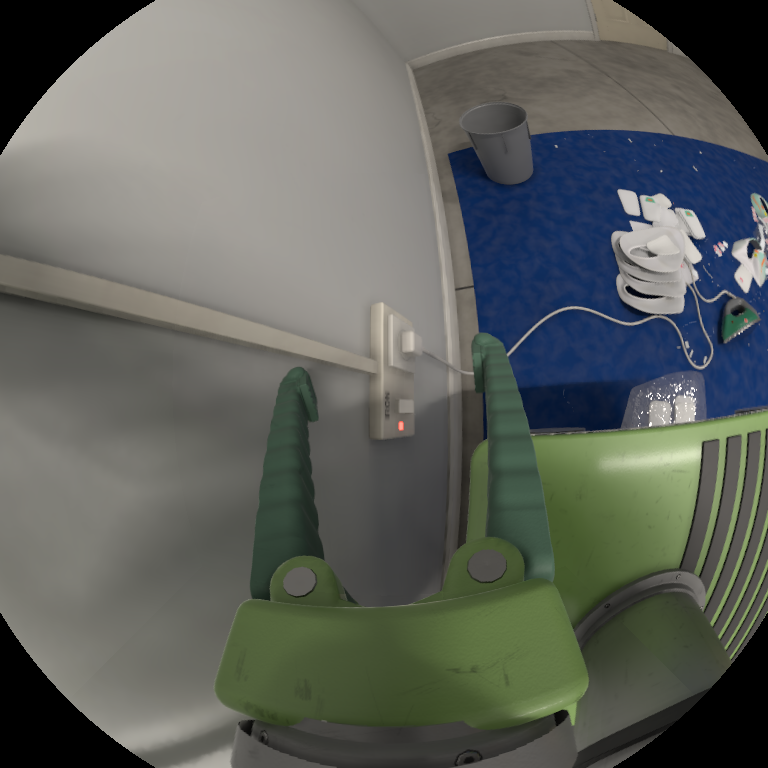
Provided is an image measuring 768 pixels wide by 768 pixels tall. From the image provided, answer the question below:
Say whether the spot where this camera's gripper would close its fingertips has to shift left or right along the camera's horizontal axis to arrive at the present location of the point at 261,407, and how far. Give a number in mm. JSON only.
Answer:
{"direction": "left", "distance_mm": 125}

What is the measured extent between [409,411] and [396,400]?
0.032 metres

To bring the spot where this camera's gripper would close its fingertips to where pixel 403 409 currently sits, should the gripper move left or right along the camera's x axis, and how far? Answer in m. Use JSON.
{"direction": "right", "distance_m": 0.024}

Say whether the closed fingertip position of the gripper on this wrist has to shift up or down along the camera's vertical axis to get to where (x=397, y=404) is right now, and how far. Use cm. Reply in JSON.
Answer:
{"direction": "down", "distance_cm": 4.3}

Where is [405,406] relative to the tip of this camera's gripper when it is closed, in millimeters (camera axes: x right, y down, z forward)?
(27, 47, 186)

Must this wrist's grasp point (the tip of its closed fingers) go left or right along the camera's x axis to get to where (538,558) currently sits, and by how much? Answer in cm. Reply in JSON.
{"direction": "right", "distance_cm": 3.1}

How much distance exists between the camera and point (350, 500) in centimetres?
34.3

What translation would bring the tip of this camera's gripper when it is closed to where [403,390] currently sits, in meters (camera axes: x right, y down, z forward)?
(0.025, 0.022, 0.208)

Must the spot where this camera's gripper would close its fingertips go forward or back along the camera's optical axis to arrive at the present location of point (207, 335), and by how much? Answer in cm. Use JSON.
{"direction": "back", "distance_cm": 4.6}

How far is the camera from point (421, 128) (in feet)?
2.874

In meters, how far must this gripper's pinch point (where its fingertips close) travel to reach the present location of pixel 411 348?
0.184

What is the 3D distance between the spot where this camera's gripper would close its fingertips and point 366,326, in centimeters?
19.1

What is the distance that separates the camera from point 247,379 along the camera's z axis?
22.9 centimetres

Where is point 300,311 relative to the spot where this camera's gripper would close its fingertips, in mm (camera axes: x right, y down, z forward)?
(-102, -71, 58)

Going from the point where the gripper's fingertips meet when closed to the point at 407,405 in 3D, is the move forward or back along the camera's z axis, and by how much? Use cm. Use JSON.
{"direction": "forward", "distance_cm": 19.0}

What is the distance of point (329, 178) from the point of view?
1.103 feet

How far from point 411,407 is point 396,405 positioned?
1.31 inches

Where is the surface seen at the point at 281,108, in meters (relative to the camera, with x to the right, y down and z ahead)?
(-0.157, -0.421, 0.233)

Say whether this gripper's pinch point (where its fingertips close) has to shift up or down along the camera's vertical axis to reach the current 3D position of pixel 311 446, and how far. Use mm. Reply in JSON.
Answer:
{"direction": "down", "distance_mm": 83}

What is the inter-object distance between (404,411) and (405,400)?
0.69 inches
